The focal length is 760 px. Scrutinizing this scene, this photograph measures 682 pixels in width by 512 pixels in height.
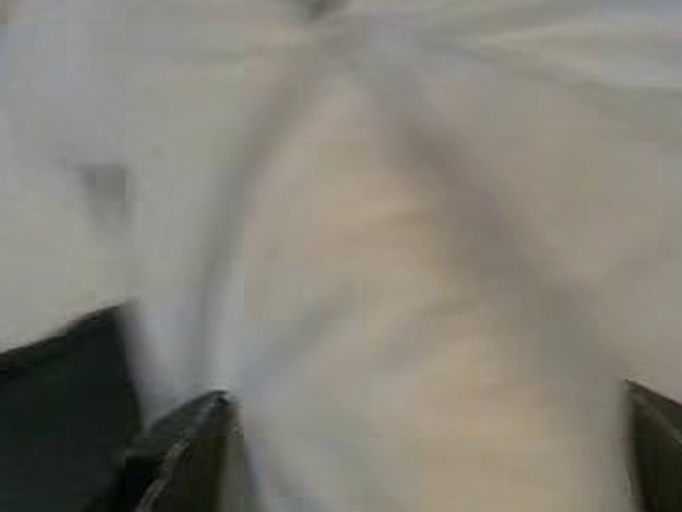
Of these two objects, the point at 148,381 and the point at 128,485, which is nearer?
the point at 128,485

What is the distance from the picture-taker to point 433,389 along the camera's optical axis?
100 millimetres

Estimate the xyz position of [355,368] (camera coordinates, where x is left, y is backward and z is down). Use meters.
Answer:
(-0.002, -0.110, 0.017)

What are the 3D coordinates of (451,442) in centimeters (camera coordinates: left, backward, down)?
(-1.4, -9.5, 2.4)

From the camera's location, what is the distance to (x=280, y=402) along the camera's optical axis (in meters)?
0.112

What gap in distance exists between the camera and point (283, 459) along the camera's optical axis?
10.7 cm

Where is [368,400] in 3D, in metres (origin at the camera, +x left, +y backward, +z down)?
(-0.004, -0.104, 0.020)

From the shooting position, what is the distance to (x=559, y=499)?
3.54 inches

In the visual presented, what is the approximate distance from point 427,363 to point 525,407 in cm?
1.5

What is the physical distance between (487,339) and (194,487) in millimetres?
44

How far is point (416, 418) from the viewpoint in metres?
0.098

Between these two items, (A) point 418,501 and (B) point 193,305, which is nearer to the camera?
(A) point 418,501

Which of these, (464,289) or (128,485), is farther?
(464,289)

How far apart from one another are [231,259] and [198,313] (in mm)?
11

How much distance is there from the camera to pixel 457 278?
115mm

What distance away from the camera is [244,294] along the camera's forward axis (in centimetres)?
12.5

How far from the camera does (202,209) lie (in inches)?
5.34

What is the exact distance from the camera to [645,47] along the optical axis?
0.221 m

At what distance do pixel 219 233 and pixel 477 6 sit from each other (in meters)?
0.165

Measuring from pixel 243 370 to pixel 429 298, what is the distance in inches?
1.24
